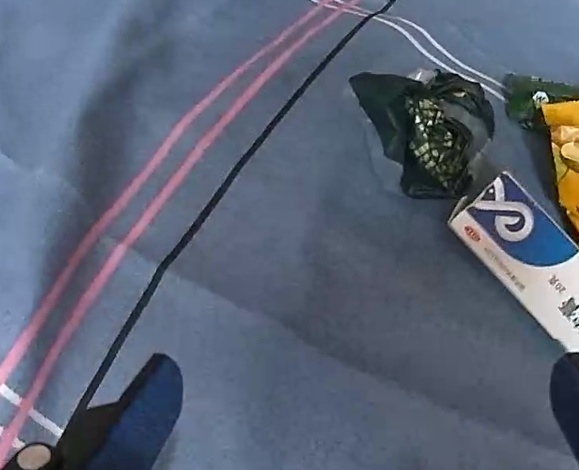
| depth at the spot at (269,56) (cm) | 26.4 |
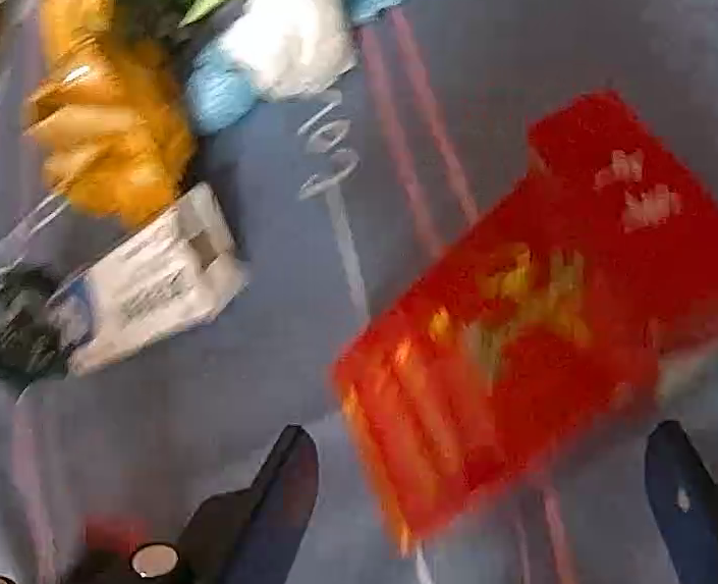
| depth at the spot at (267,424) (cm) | 22.3 |
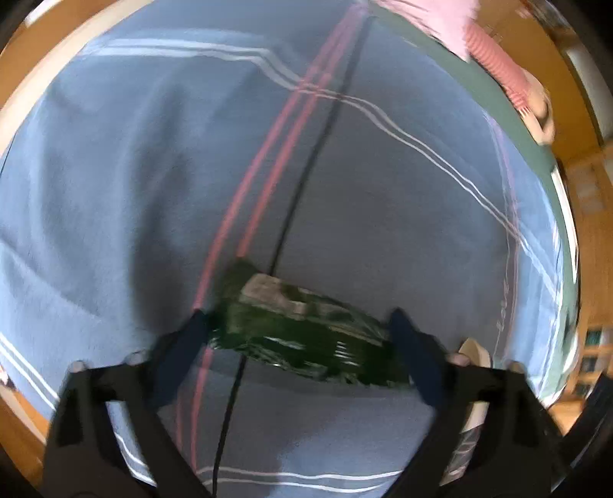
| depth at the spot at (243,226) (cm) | 13.2 |
